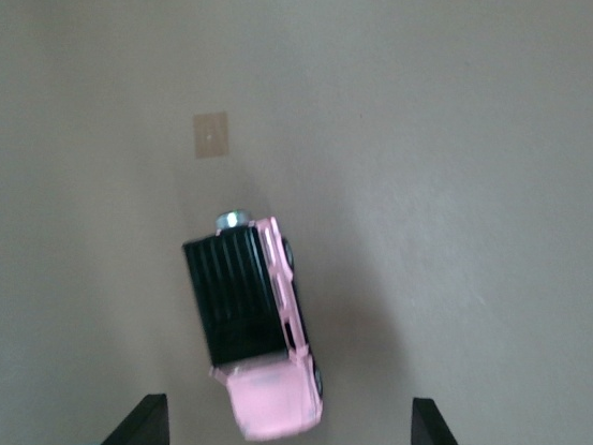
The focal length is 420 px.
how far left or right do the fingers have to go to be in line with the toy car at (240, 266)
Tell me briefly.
Roughly 3.0 centimeters to the left.
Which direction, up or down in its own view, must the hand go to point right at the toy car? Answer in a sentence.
Move up in the image.
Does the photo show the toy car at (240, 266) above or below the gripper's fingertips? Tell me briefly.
The toy car at (240, 266) appears above the gripper's fingertips in the photo.
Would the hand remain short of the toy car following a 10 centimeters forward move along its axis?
no
